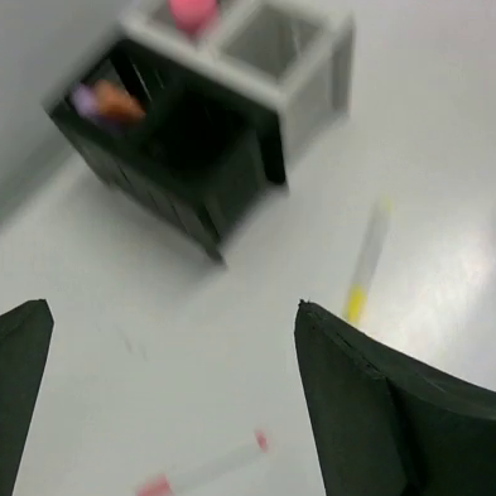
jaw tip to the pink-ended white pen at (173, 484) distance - 33 centimetres.
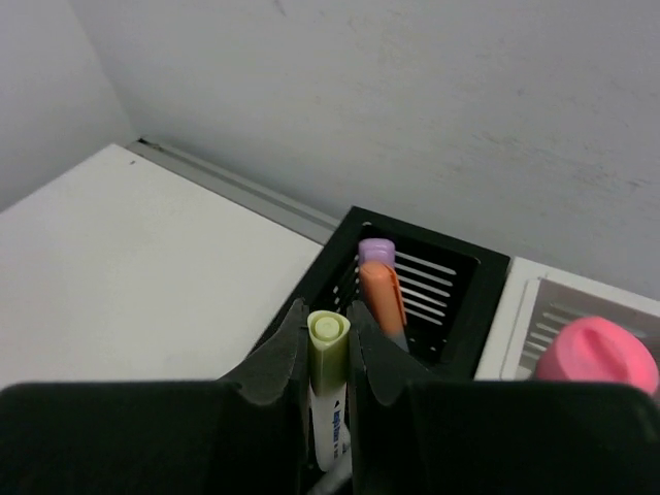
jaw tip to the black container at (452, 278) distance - 14 centimetres.
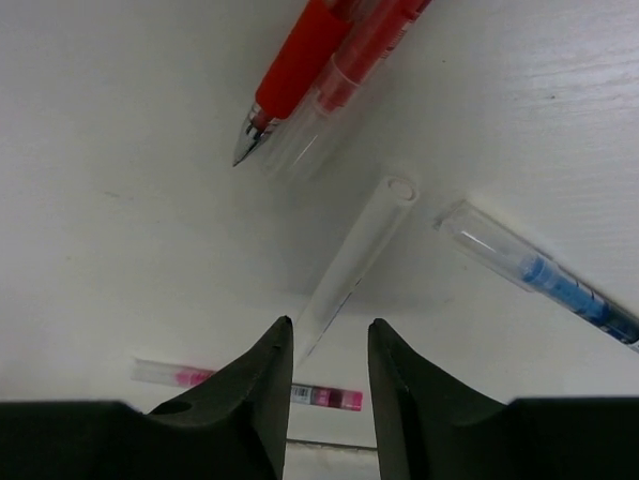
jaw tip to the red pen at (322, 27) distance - 9 centimetres.
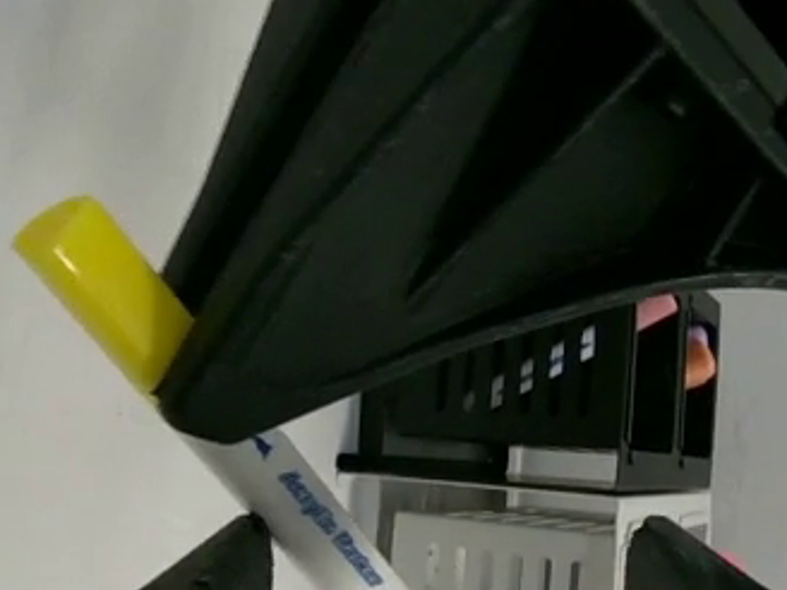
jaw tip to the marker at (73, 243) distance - 7 centimetres.
